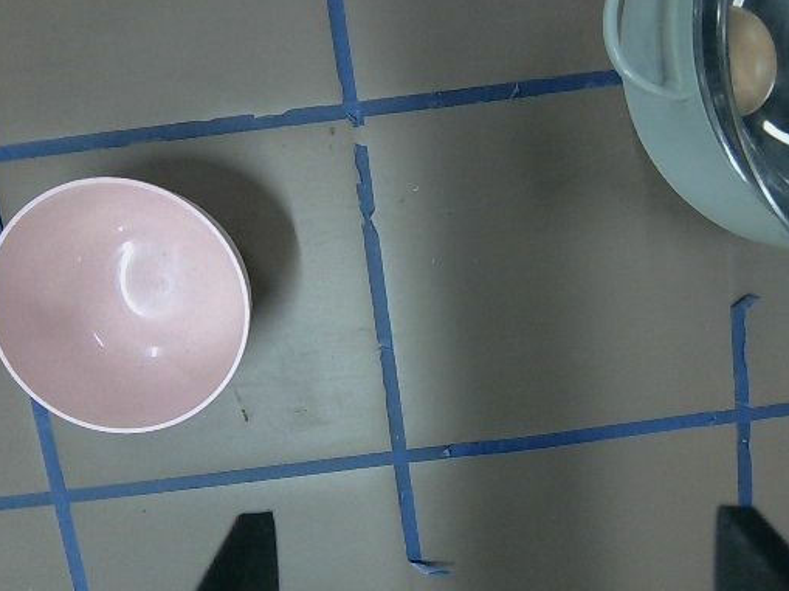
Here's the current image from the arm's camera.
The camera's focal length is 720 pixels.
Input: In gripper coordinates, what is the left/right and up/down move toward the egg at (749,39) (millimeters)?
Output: Aligning the claw with the egg at (749,39) in the gripper's frame takes 151 mm right and 154 mm up.
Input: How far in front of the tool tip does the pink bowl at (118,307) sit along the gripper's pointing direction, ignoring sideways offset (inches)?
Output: Close to 12 in.
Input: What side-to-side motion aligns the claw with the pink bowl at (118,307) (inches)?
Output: 9 in left to line up with the pink bowl at (118,307).
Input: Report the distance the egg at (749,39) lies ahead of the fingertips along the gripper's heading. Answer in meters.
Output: Estimated 0.24 m.
